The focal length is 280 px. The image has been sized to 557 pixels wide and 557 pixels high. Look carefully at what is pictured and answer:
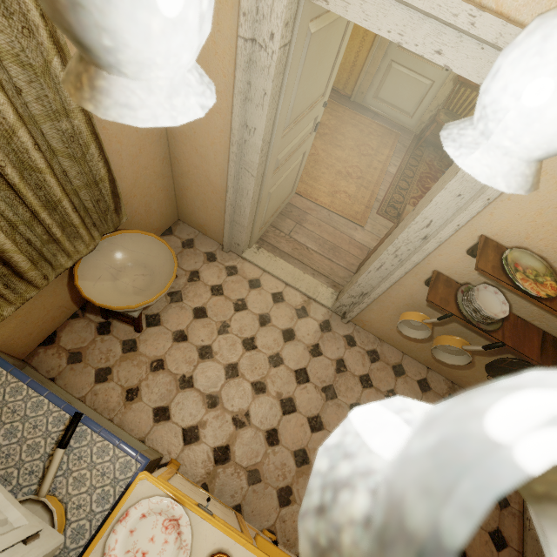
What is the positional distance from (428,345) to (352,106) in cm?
460

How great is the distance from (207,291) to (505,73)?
102 inches

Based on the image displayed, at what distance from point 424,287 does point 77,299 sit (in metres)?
2.79

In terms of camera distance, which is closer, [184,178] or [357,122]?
[184,178]

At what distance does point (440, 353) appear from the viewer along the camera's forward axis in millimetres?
2283

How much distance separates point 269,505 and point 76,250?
2267 mm

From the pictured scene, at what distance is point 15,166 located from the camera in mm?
1326

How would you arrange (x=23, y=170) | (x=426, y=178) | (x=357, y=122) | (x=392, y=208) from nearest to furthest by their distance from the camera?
(x=23, y=170) → (x=392, y=208) → (x=426, y=178) → (x=357, y=122)

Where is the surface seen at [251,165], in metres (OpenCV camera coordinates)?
(-0.19, -0.82, 2.04)

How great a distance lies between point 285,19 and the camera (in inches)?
52.1

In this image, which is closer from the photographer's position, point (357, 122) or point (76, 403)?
point (76, 403)

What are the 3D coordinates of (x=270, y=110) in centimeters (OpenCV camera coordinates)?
(-5, -103, 171)

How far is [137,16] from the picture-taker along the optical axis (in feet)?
0.91

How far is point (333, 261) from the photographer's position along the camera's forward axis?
3.26 m

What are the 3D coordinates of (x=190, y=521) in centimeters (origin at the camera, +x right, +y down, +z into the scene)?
(-35, 96, 110)

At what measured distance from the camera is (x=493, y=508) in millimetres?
2326

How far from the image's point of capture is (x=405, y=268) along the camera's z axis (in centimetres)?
198

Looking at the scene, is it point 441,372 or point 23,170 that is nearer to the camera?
point 23,170

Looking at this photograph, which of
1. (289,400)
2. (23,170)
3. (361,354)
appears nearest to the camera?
(23,170)

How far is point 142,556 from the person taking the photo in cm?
102

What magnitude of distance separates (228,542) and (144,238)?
2036 mm

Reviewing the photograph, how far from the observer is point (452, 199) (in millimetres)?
1532

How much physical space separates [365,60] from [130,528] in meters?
6.30
